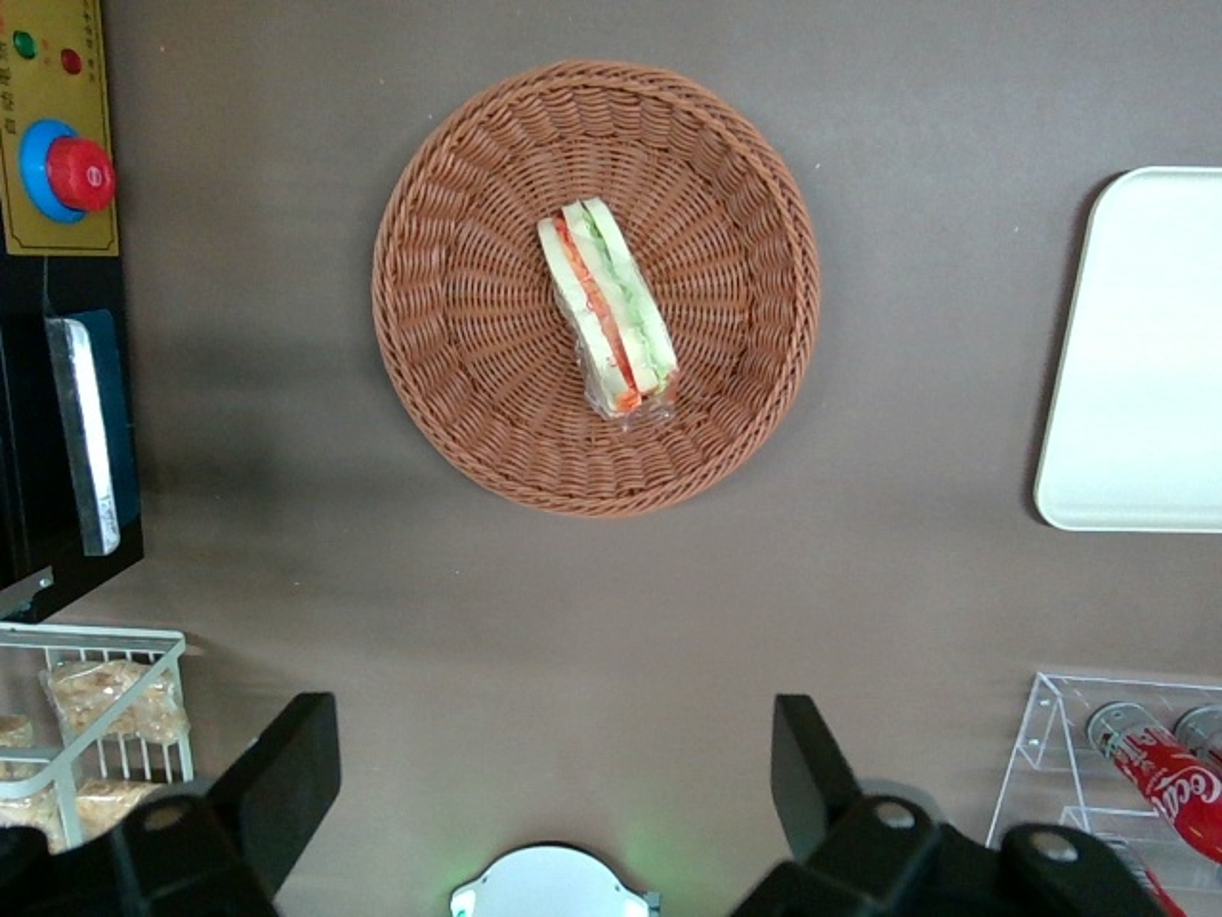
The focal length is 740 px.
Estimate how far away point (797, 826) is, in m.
0.126
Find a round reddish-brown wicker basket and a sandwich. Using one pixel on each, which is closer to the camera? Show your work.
Round reddish-brown wicker basket: pixel (480, 383), depth ≈ 54.8 cm
Sandwich: pixel (608, 308), depth ≈ 45.4 cm
Depths: 45.4 < 54.8
Closer: sandwich
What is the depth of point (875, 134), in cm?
50.1
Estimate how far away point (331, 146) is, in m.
0.508
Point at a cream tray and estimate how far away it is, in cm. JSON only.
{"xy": [1146, 344], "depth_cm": 53.9}
